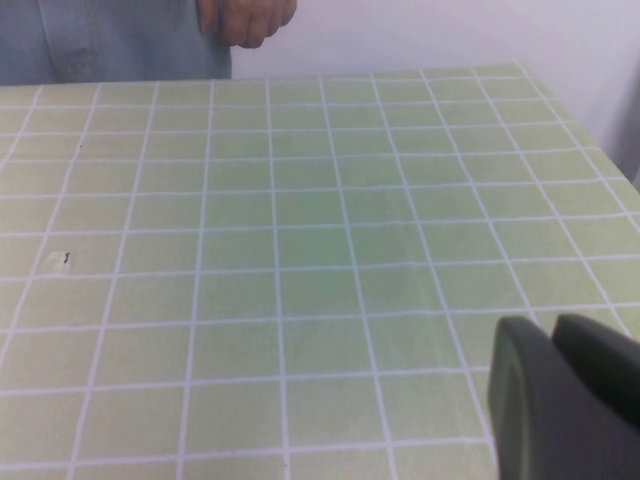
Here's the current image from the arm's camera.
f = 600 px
Find the real distance, not the image one, between the spot at 449,235 and the spot at 513,27. Give it in centimetres. -> The vector from the spot at 449,235 to the spot at 513,27 has a length of 46.8 cm.
how far away is the spot at 127,462 from the camera in this shot
Give it in centimetres. -> Judging by eye, the spot at 127,462 is 32.7 cm from the camera.
Which is closer to where the photo was taken from, the spot at 240,108 or the spot at 298,331? -> Between the spot at 298,331 and the spot at 240,108, the nearer to the camera turns out to be the spot at 298,331.
The spot at 513,27 or the spot at 584,231: which one is nearer the camera? -> Looking at the spot at 513,27 and the spot at 584,231, the camera sits closer to the spot at 584,231.
From where this photo was taken, how far away is the spot at 449,235 in centimetres? -> Along the camera's viewing axis, the spot at 449,235 is 49.9 cm out.
How far away does the spot at 121,103 sit from the point where this was shot in centimetres? -> Judging by eye, the spot at 121,103 is 63.8 cm from the camera.
Distance, the spot at 127,462 to the spot at 584,231 in centimetres? -> The actual distance between the spot at 127,462 and the spot at 584,231 is close to 40.4 cm.
